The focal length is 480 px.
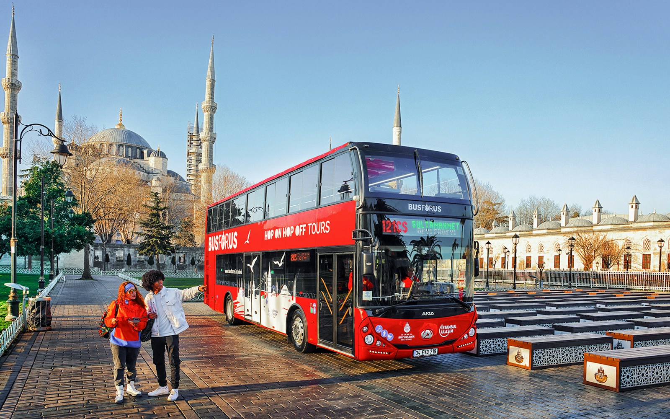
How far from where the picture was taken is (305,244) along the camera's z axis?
9.47m

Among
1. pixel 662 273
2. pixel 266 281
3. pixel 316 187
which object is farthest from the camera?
pixel 662 273

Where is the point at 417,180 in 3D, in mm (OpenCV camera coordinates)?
(1366, -483, 8023)

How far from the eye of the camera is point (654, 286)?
35.6 metres

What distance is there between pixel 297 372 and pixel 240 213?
6.20 metres

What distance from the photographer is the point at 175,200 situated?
67.2 metres

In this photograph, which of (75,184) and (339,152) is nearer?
(339,152)

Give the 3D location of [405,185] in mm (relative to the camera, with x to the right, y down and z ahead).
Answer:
(1152, -395, 7938)

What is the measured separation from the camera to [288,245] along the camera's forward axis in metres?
10.2

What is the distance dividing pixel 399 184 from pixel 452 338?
2.69 m

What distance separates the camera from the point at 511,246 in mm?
57969

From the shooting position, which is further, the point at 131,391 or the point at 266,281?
the point at 266,281

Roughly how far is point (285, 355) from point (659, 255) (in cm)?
4474

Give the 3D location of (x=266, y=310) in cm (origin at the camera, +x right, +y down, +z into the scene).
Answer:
(-162, 237, 1138)

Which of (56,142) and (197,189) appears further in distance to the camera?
(197,189)

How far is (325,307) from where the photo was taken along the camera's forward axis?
344 inches

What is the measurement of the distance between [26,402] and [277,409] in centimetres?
326

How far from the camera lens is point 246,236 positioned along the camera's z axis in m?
12.6

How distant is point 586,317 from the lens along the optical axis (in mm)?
12258

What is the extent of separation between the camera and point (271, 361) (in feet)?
29.3

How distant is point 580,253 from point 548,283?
1290cm

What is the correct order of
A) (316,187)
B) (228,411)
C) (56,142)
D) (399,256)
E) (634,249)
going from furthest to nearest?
(634,249)
(56,142)
(316,187)
(399,256)
(228,411)

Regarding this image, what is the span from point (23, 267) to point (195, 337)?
155 feet
